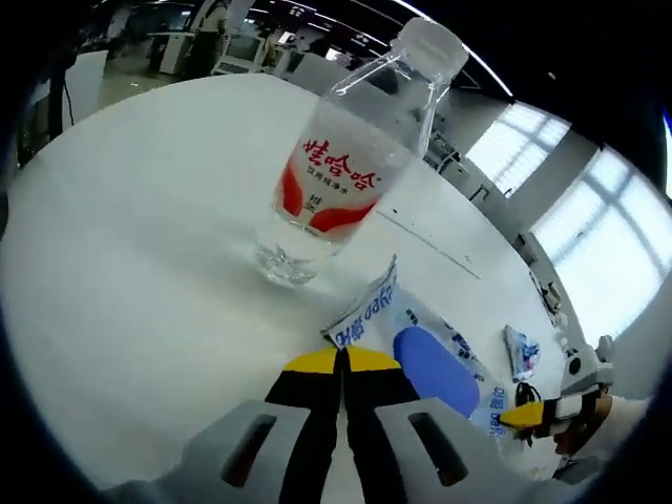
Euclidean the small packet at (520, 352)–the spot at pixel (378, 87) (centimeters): 40
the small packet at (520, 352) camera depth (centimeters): 25
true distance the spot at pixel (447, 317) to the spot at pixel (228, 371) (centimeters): 24
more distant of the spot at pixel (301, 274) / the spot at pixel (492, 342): spot at pixel (492, 342)
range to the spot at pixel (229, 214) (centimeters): 17
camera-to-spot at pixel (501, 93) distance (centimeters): 292
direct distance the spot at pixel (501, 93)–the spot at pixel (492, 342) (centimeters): 541
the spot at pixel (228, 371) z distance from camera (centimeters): 10
